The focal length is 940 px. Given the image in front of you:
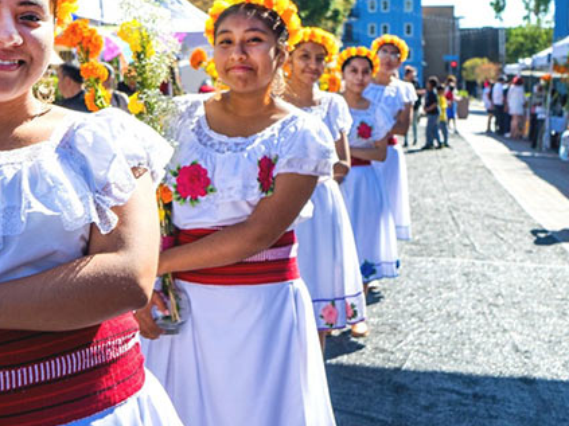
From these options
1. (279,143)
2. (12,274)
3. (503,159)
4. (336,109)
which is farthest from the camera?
(503,159)

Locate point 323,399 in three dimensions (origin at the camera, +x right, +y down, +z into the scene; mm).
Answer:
(142, 688, 3488)

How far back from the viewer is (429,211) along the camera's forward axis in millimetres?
13496

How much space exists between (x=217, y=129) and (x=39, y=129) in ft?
4.86

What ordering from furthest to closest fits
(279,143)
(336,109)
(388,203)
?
(388,203) → (336,109) → (279,143)

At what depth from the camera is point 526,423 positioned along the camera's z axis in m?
5.00

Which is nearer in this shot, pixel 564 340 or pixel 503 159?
pixel 564 340

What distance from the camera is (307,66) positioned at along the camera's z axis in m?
6.23

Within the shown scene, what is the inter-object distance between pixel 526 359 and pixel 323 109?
2.11m

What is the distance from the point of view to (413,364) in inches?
239

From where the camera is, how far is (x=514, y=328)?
706 cm

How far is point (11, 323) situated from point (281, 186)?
1.58 m

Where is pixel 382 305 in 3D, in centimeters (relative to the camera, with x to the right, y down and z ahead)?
(80, 76, 779)

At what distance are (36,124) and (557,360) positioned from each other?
491cm

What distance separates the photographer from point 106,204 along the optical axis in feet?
6.27

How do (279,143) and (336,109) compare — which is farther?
(336,109)

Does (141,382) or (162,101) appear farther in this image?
(162,101)

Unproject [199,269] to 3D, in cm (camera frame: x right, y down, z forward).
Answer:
(-29, 20, 326)

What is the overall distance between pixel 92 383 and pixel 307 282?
361 cm

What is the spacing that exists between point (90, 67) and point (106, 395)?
1.96 meters

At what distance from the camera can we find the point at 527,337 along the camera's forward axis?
22.3 ft

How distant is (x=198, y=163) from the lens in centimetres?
328

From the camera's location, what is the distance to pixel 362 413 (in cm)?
518
